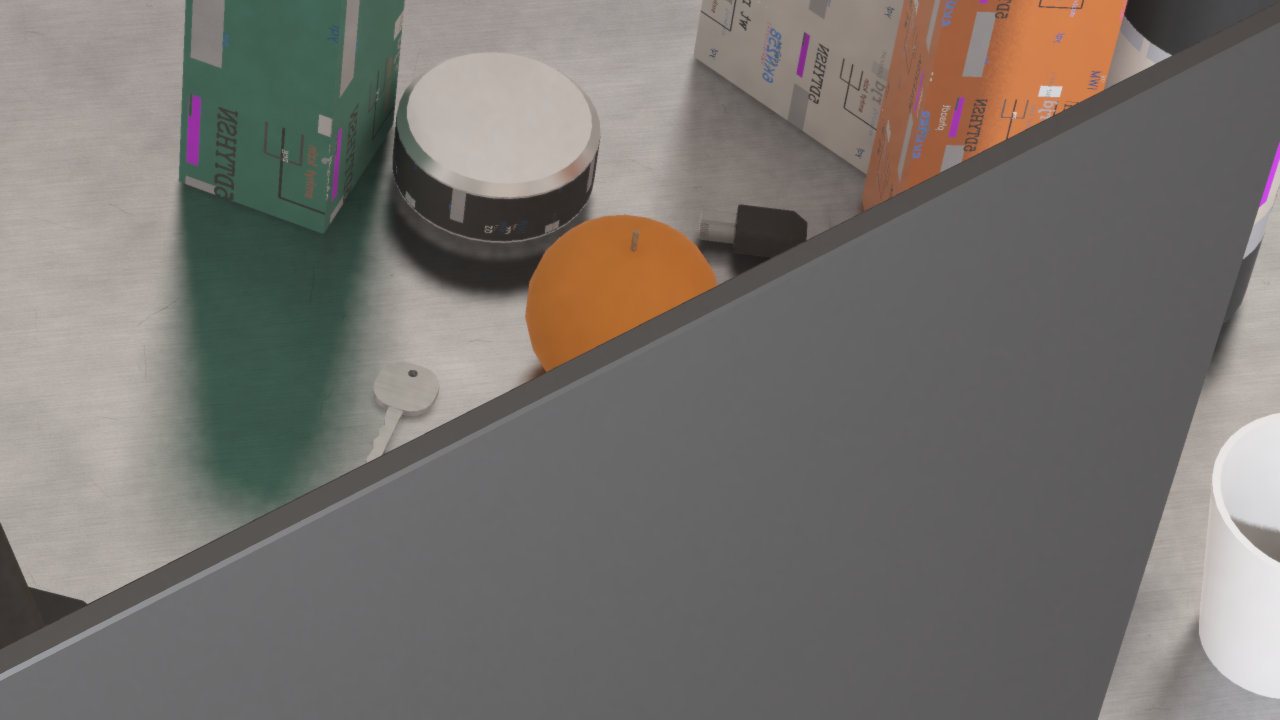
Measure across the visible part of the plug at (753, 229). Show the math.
Actual span ~ 2.1 cm
Endpoints: (750, 254), (756, 206)
Apparent span = sqrt((756 - 750)**2 + (254 - 206)**2) = 48 px
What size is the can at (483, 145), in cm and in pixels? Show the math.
Actual span ~ 8.4 cm
Endpoints: (395, 133), (596, 161)
Apparent span = sqrt((596 - 395)**2 + (161 - 133)**2) = 203 px
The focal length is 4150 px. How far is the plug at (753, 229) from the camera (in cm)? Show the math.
Depth = focal length * actual span / apparent span = 4150 * 2.1 / 48 = 181.6 cm
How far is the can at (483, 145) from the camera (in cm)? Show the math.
Depth = focal length * actual span / apparent span = 4150 * 8.4 / 203 = 171.7 cm
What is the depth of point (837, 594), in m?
1.206
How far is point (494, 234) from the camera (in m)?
1.709
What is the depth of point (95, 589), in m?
1.574
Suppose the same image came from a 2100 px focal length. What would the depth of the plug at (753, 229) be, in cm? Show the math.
Depth = focal length * actual span / apparent span = 2100 * 2.1 / 48 = 91.9 cm
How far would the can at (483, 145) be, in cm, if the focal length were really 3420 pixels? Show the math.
Depth = focal length * actual span / apparent span = 3420 * 8.4 / 203 = 141.5 cm
